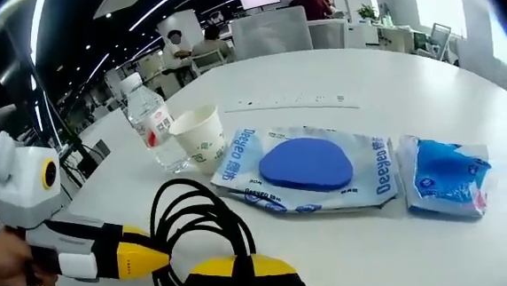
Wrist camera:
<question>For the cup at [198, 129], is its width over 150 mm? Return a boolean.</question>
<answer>false</answer>
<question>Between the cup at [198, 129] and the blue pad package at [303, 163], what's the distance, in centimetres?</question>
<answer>around 13.6 cm</answer>
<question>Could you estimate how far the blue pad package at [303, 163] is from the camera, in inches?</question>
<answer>around 8.5 in</answer>
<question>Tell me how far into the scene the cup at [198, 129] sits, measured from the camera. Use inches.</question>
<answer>around 9.1 in</answer>
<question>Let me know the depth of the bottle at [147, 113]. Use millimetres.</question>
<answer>around 244 mm</answer>
